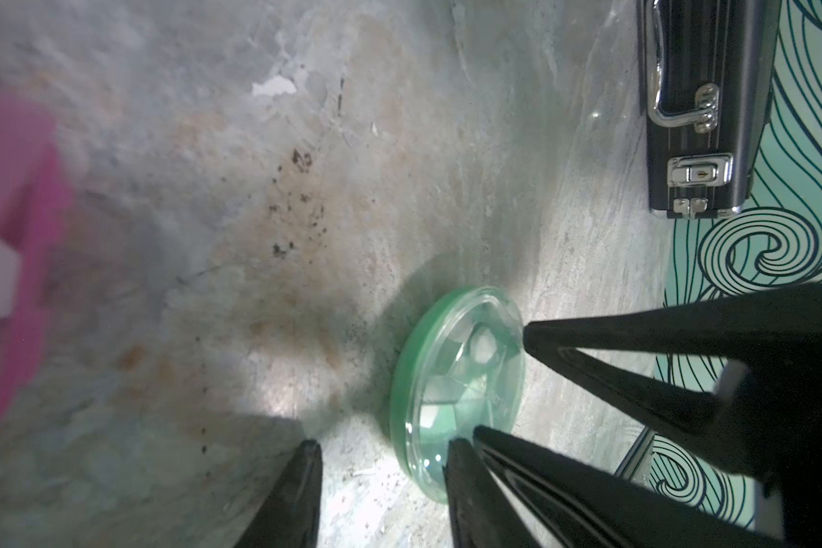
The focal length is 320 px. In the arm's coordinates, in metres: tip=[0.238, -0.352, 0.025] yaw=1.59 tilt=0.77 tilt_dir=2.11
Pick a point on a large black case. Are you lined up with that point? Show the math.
Large black case: pixel (709, 47)
Spot straight below the gripper: (348, 419)
Error right in the image ≈ 0.283 m
Error up in the image ≈ 0.184 m
Image right, in the arm's axes = (cos(yaw), sin(yaw)) = (cos(1.59), sin(1.59)) = (-0.019, 1.000)
Image up, in the arm's axes = (-sin(yaw), cos(yaw)) = (-1.000, -0.019)
Move = error right × image right + error up × image up = 0.283 × (-0.019, 1.000) + 0.184 × (-1.000, -0.019) = (-0.189, 0.280) m
Goal = tip + move = (0.238, -0.352) + (-0.189, 0.280) = (0.049, -0.072) m
Distance to move = √((-0.189)² + 0.280²) = 0.338 m
Lined up (within 0.02 m)? 0.338 ≥ 0.02, so no
